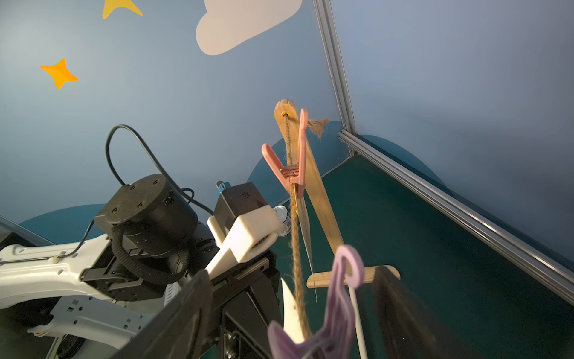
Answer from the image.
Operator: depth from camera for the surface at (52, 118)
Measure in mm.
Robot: 457 mm
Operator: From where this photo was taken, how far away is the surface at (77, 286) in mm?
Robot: 231 mm
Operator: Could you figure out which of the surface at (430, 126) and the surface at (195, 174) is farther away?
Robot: The surface at (195, 174)
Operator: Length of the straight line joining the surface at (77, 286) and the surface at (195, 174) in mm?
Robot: 419 mm
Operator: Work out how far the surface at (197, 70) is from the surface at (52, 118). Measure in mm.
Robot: 338 mm
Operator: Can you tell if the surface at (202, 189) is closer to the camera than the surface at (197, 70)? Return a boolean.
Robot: False
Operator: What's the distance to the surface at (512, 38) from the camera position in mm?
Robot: 273 mm
